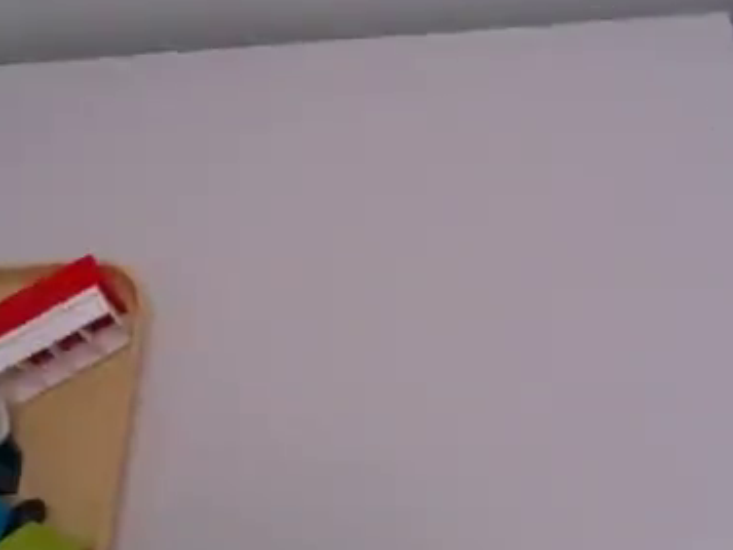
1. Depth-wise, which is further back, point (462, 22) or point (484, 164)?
point (462, 22)
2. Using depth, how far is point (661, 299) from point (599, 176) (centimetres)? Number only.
7.9
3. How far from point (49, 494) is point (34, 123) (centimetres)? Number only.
24.8
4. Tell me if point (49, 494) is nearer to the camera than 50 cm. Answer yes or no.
Yes
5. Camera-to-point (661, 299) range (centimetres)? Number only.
36.7
